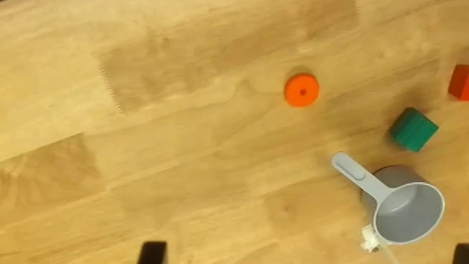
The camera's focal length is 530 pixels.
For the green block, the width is 1.6in.
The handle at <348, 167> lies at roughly 22.7in from the camera.
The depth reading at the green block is 23.1in.
